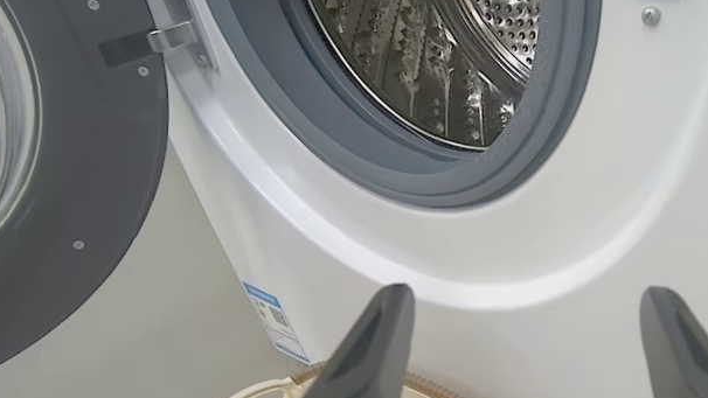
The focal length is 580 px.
Q: I want the one farther from the camera, the spot at [230, 119] or the spot at [404, 270].
A: The spot at [230, 119]
Q: How much more remote from the camera is the spot at [374, 271] than the spot at [460, 265] (inches)?
A: 2.8 inches
Q: Checking: how far is the washing machine door at [112, 188] from my camera right now (inches)?
A: 22.3 inches
Q: Quick sanity check: the spot at [386, 54] more than 50 inches out from the camera? (Y/N)
A: N
Q: How much distance separates the camera from the spot at [7, 290] (inches)?
A: 22.4 inches
